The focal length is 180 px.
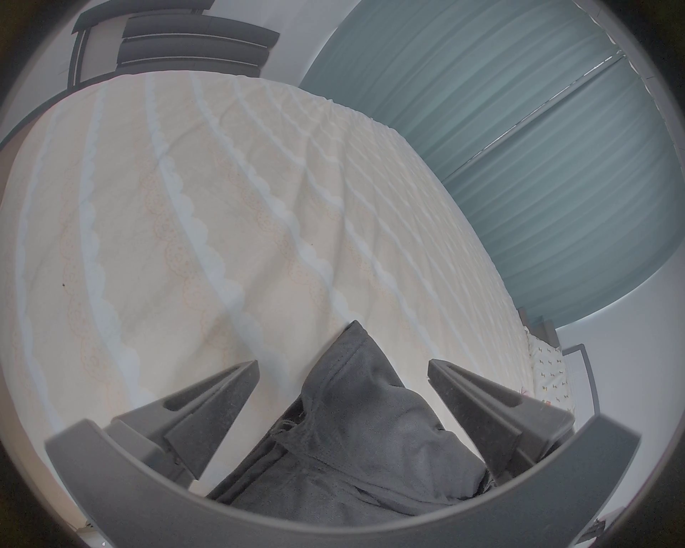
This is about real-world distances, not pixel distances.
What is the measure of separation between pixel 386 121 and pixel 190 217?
1698 mm

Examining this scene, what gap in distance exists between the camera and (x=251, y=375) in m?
0.085

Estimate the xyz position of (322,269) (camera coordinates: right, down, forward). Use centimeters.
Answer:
(-1.7, -0.5, 16.6)

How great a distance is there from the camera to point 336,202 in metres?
0.217

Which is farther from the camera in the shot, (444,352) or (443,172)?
(443,172)

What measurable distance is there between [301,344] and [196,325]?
0.071m

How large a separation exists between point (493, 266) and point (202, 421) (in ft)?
4.264

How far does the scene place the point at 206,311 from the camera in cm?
9.9

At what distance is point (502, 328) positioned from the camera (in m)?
0.514

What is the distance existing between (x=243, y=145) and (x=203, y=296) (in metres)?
0.188

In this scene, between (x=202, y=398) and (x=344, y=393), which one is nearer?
(x=202, y=398)

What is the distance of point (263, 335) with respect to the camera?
0.378ft

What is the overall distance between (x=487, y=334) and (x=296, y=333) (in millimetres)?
482

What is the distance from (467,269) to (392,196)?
1.011 ft

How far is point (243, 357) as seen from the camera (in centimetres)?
10.2

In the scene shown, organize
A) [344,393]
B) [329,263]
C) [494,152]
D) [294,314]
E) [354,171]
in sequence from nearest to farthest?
[344,393]
[294,314]
[329,263]
[354,171]
[494,152]

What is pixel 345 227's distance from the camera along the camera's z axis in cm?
21.1

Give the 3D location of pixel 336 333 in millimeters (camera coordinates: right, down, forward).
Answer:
(-4, 49, 148)

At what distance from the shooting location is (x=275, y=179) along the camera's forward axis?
0.180m

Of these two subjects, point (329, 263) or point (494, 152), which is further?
point (494, 152)

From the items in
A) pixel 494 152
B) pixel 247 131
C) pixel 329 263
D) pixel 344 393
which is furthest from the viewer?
pixel 494 152

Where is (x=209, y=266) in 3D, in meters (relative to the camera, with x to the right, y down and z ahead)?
(-0.090, -0.005, 0.110)

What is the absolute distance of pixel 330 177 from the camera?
23.8cm
